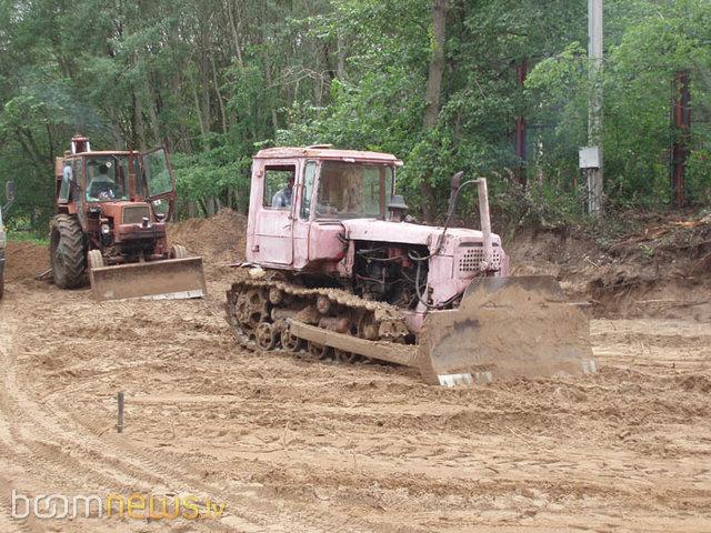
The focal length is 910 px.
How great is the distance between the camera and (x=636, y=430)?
7.21 m

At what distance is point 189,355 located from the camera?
10797 millimetres

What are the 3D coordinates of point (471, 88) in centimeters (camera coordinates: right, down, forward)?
(231, -355, 1814)

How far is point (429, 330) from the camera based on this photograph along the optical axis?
868 centimetres

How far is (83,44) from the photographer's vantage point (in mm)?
31172

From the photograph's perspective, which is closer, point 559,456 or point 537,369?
point 559,456

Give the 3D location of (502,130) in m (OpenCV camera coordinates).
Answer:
(2.98, -2.76, 18.45)

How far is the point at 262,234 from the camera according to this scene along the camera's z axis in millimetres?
11320

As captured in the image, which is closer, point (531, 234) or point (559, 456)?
point (559, 456)

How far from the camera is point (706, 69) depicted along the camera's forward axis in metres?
14.3

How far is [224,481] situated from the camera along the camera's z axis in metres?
5.90

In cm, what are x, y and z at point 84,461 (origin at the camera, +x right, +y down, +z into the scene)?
(-192, 138, 645)

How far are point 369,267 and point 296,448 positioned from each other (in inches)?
158

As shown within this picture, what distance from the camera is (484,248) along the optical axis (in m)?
9.34

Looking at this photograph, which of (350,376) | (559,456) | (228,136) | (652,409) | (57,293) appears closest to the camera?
(559,456)

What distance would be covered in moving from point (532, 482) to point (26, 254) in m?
18.5

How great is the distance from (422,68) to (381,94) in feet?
3.56

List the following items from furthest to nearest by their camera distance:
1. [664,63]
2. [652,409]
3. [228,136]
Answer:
[228,136] → [664,63] → [652,409]

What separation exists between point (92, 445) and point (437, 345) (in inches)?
134

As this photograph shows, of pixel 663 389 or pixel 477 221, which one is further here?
pixel 477 221

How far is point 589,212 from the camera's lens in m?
16.3

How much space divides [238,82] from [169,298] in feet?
52.2

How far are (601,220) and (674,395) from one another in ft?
25.7
